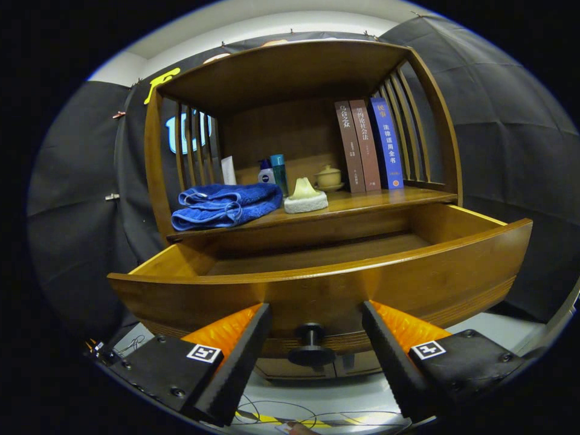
<question>Distance of the folded blue towel @ (224, 205) from the lens? No need to be exact. Use a full sentence.</question>
<answer>The camera depth at the folded blue towel @ (224, 205) is 13 in.</answer>
<question>Quick one: depth of the saucer @ (330, 188)? No need to be exact. Use a full sentence.</question>
<answer>Looking through the camera, the saucer @ (330, 188) is about 20 in away.</answer>
<question>For the surface at (306, 235) and the surface at (476, 193), whose distance to the camera is larger? Use a full sentence.</question>
<answer>Between the surface at (476, 193) and the surface at (306, 235), the one that lies farther from the camera is the surface at (476, 193).</answer>
<question>how far away is the surface at (175, 267) from the camera in this shot
No need to be exact. Use a full sentence.</question>
<answer>The surface at (175, 267) has a depth from the camera of 12 in.</answer>
<question>From where this photo was taken, how far away is the surface at (268, 249)? No need to be exact. Use a full sentence.</question>
<answer>By my estimate, the surface at (268, 249) is 18 in from the camera.</answer>
<question>Between the surface at (285, 115) and the surface at (394, 197), what's closest to the camera? Use a full sentence.</question>
<answer>Weighing the surface at (285, 115) against the surface at (394, 197) for camera distance, the nearer is the surface at (394, 197).</answer>
